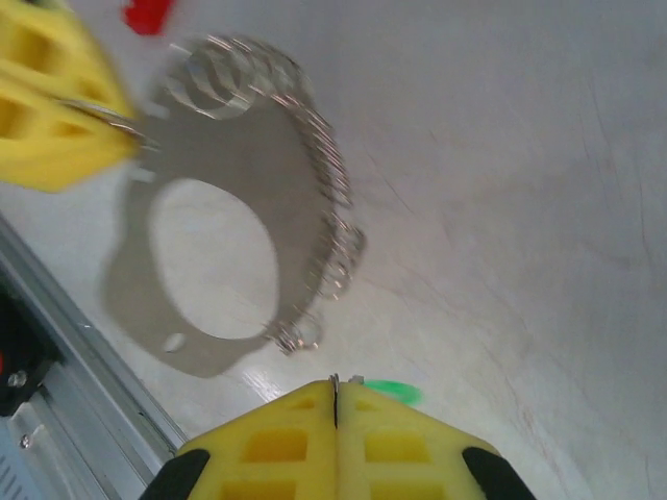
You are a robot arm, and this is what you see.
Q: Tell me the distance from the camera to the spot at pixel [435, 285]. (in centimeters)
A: About 24 cm.
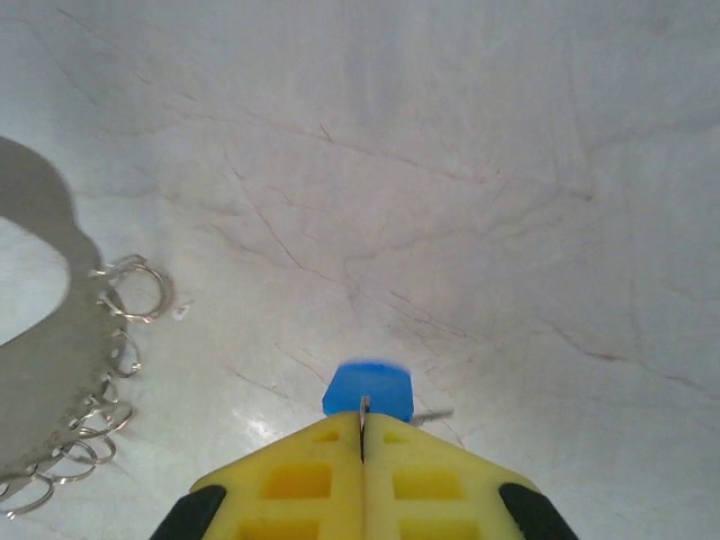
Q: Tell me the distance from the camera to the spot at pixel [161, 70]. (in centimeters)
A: About 19 cm.
